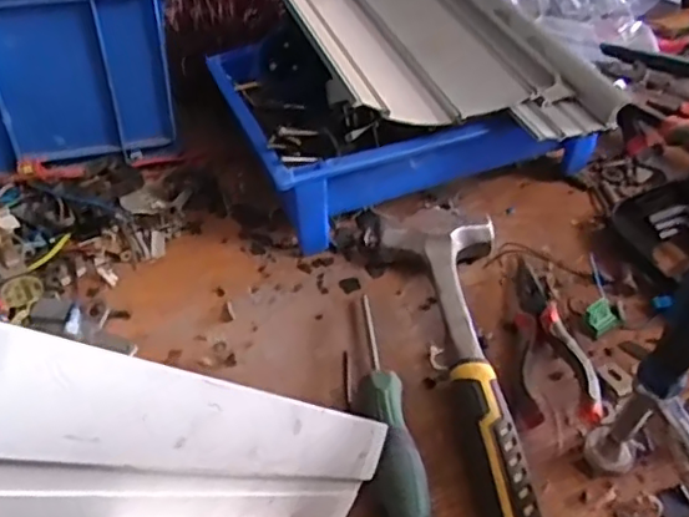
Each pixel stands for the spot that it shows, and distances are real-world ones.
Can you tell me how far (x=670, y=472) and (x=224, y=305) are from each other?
0.320m

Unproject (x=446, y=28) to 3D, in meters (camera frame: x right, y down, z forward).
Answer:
(0.088, -0.199, 0.608)

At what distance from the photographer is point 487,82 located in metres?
0.559

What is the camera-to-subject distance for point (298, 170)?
536mm

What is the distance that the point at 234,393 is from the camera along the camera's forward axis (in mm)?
229

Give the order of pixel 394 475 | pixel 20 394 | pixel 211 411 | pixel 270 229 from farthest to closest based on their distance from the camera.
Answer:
pixel 270 229
pixel 394 475
pixel 211 411
pixel 20 394

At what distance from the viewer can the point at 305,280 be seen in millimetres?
566

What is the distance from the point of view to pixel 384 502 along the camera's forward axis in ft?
1.332

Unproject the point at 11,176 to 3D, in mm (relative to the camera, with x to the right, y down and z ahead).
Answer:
(-290, -72, 622)

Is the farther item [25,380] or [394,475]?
[394,475]

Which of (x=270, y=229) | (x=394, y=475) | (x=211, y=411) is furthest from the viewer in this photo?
(x=270, y=229)

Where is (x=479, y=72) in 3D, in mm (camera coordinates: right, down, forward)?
(108, -149, 568)

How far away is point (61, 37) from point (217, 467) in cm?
46.6

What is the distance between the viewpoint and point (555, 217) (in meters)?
0.614

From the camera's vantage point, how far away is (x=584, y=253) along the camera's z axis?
22.64 inches

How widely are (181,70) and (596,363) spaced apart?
46.3 cm

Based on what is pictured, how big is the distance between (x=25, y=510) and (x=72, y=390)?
0.031 m

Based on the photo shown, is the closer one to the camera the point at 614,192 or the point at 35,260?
the point at 35,260

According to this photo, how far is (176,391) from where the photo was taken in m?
0.203

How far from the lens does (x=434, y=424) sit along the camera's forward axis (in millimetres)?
477

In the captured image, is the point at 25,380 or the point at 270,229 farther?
the point at 270,229

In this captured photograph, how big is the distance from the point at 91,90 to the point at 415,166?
0.287 meters

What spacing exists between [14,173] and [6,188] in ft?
0.057
